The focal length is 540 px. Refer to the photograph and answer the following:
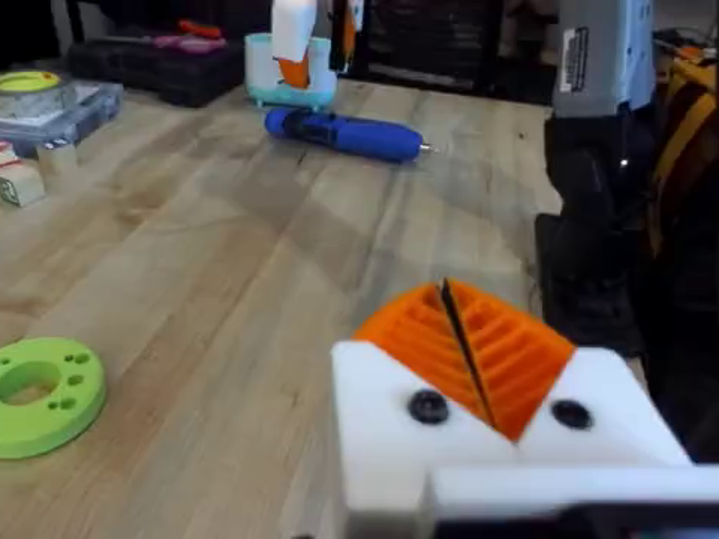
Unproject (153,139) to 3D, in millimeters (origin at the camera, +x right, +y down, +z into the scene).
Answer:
(-265, -167, 682)

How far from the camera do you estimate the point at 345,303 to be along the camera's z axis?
0.454 meters

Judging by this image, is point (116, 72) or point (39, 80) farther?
point (116, 72)

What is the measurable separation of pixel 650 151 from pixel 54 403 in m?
0.450

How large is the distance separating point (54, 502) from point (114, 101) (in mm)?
588

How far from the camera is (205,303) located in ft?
1.425

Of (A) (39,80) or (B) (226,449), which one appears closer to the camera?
(B) (226,449)

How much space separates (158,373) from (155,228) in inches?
7.73

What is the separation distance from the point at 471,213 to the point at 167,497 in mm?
425

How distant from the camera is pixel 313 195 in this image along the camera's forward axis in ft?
1.975

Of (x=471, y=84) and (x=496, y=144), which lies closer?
(x=496, y=144)

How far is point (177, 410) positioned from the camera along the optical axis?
345 millimetres

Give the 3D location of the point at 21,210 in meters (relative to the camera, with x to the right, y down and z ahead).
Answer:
(-0.338, -0.059, 0.519)

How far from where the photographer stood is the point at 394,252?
20.68 inches

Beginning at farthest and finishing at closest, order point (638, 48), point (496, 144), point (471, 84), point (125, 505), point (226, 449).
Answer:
point (471, 84) > point (496, 144) > point (638, 48) > point (226, 449) > point (125, 505)

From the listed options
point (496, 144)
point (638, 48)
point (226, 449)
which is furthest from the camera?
point (496, 144)

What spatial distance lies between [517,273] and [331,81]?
43.1cm

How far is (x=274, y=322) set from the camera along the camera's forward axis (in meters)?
0.425

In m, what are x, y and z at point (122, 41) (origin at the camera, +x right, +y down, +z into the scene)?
(-0.360, -0.347, 0.802)

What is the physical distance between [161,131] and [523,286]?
49.9 cm

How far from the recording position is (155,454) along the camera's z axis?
317 mm

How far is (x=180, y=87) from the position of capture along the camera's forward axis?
0.761 meters

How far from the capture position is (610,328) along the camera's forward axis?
17.55 inches
